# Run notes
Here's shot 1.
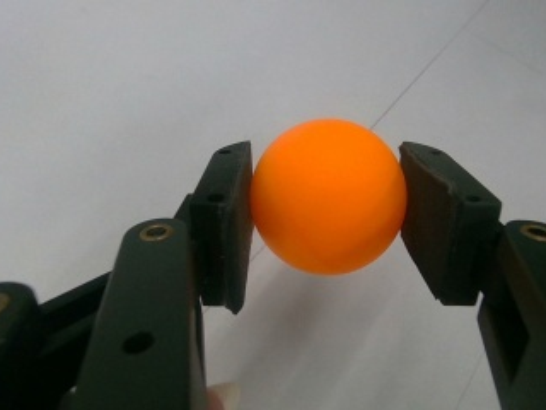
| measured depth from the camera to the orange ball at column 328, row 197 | 8.2 cm |
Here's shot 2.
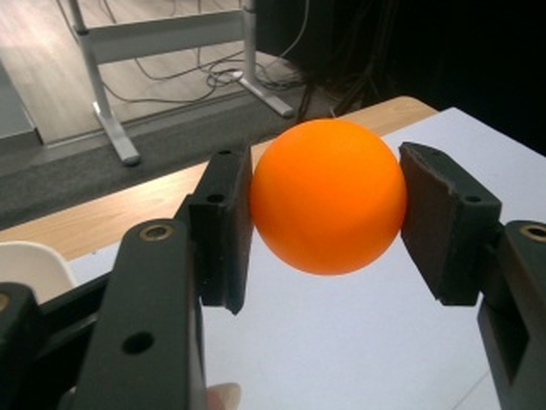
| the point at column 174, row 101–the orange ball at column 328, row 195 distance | 209.2 cm |
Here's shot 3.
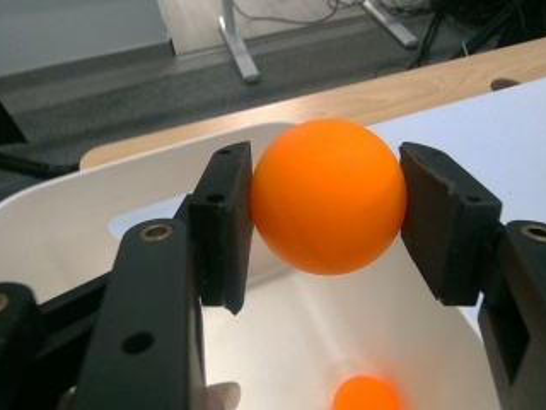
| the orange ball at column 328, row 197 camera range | 9.5 cm |
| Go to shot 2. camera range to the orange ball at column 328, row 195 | 9.5 cm |
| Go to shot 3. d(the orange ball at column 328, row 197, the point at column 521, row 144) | 40.5 cm |
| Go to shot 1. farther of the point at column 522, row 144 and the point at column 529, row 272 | the point at column 522, row 144 |
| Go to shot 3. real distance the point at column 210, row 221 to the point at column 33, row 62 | 196.8 cm |
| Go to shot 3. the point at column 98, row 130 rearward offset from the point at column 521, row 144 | 108.0 cm |
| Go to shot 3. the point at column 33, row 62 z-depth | 165.9 cm |
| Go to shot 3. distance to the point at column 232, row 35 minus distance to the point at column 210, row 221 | 167.0 cm |
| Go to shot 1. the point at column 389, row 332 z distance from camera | 13.8 cm |
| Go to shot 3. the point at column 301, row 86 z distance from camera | 160.7 cm |
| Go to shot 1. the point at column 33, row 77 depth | 18.6 cm |
